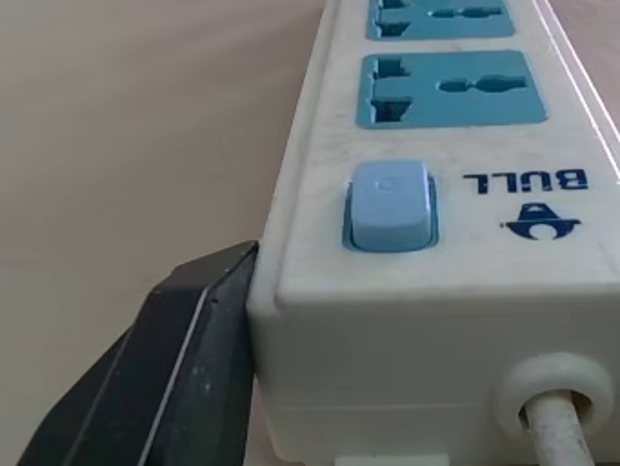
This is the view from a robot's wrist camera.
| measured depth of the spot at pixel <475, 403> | 9.5 centimetres |
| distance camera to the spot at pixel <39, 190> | 18.5 centimetres |
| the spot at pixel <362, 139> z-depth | 11.8 centimetres |
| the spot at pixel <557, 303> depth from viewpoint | 8.3 centimetres |
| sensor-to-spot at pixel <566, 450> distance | 8.5 centimetres |
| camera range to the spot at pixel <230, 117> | 20.4 centimetres |
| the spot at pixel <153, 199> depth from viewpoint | 17.4 centimetres |
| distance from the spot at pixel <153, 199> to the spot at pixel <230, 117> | 4.1 centimetres |
